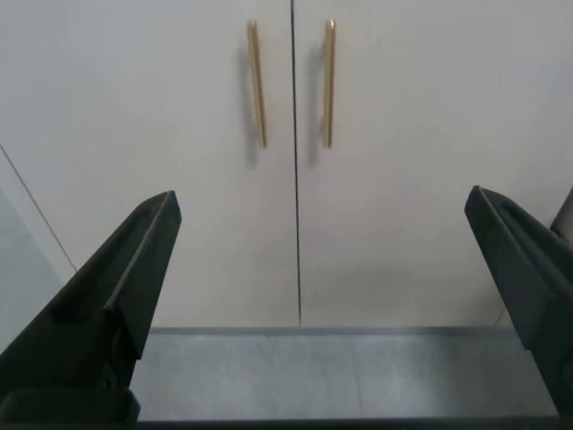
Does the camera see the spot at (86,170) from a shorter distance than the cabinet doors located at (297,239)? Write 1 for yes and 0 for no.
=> 1
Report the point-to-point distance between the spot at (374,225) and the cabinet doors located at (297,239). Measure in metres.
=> 0.117 m.
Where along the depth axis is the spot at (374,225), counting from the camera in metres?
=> 0.583 m.
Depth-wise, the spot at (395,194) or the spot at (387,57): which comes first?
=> The spot at (387,57).
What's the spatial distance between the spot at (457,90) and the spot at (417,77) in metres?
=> 0.053 m.
